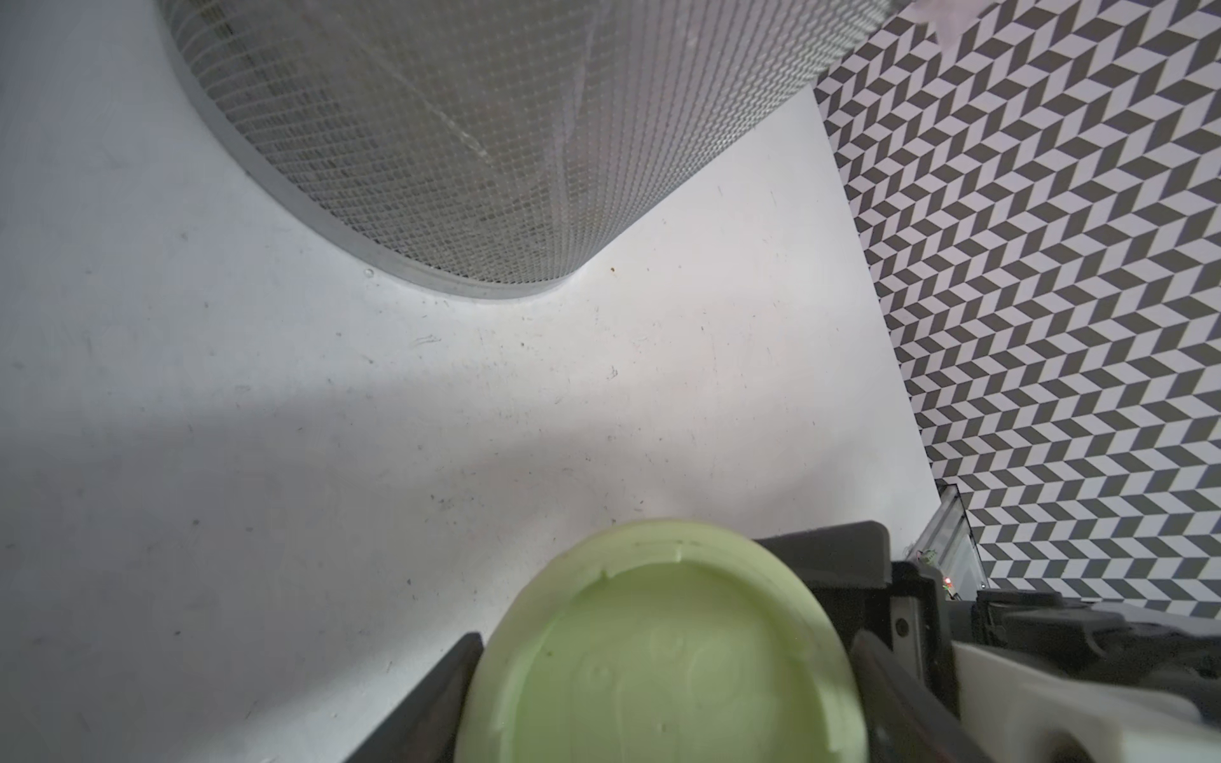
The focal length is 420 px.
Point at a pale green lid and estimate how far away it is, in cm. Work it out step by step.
Pixel: (671, 687)
Edge pixels: (489, 641), (839, 641)
Size in the image = 839 - 489 = 350 px
Actual size ≈ 6.6 cm
Distance = focal length · actual size / size in the image = 420 · 6.6 / 350 = 7.9 cm
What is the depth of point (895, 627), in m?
0.149
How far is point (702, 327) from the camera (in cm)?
32.2
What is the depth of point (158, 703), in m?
0.118
